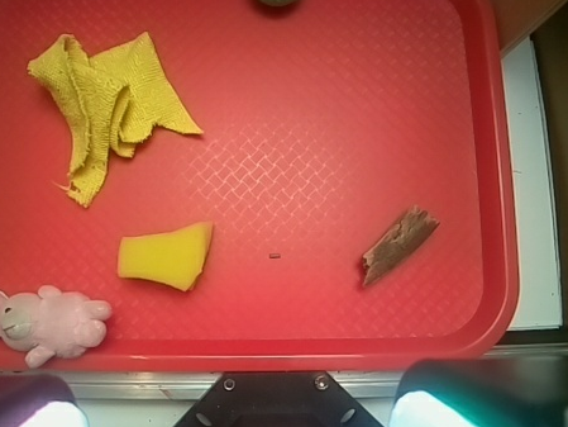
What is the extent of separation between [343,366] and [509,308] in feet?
0.384

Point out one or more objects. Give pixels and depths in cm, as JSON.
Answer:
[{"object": "yellow sponge wedge", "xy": [167, 256], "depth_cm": 26.3}, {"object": "pink plush bunny", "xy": [38, 319], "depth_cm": 23.5}, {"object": "crumpled yellow cloth", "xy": [109, 107], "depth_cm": 26.5}, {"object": "red tray", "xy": [348, 88], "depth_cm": 30.8}, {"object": "wood chip", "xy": [399, 243], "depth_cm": 28.5}]

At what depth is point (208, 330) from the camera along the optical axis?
268 millimetres

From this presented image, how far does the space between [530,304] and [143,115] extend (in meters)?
0.302

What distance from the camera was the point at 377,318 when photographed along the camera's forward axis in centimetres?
28.5

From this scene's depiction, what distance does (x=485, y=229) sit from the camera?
30.2cm

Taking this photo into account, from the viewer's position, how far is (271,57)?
0.999 feet

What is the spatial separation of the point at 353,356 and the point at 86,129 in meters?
0.227

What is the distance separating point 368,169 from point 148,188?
15.2 cm

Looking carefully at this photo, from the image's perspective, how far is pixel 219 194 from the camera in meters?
0.284

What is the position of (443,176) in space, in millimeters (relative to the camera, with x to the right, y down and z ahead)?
(111, -26, 307)

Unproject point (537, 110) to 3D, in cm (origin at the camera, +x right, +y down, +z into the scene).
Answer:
(19.1, -7.7, 33.2)

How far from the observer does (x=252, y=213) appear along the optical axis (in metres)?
0.285

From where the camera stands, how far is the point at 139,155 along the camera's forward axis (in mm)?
281

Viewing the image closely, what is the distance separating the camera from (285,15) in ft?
1.019
